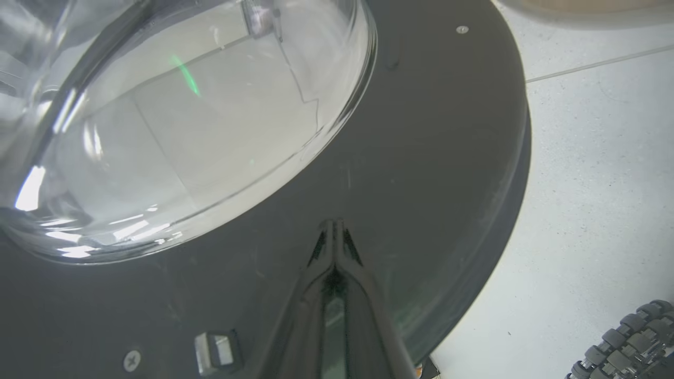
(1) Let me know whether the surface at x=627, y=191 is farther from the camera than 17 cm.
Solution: Yes.
